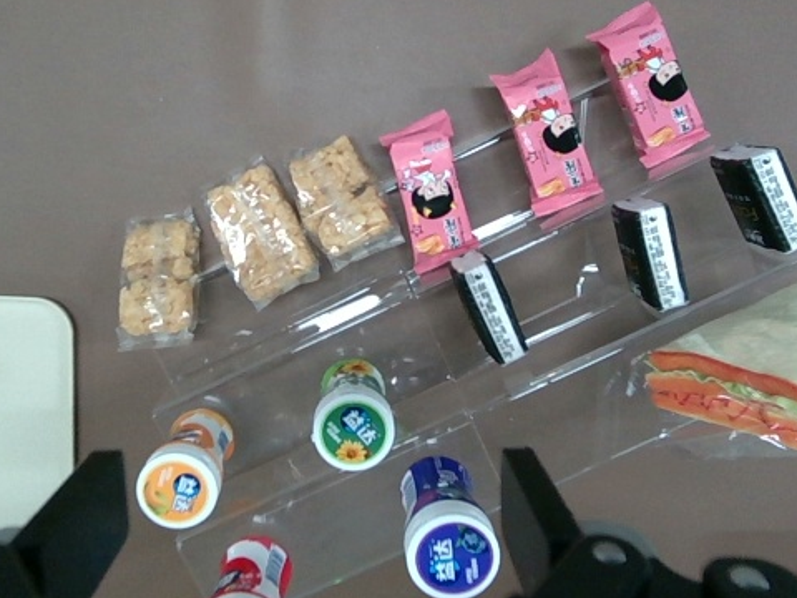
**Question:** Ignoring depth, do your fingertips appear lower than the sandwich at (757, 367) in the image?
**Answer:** Yes.

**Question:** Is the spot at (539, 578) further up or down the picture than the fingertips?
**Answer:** In the picture, the spot at (539, 578) appears further down.

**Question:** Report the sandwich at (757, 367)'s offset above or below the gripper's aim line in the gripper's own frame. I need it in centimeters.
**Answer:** The up/down move of the end effector in its own frame that lines it up with the sandwich at (757, 367) is 5.0 centimeters down.

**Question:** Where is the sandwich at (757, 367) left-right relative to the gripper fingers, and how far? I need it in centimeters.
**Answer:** 23.8 centimeters right to line up with the sandwich at (757, 367).

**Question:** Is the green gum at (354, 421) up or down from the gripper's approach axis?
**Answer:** For pointing at the green gum at (354, 421), the required vertical shift in the gripper frame is down.

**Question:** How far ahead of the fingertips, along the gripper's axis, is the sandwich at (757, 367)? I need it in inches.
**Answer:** Estimated 8.2 inches.

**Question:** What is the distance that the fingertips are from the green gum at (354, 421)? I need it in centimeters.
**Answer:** Close to 29.1 centimeters.

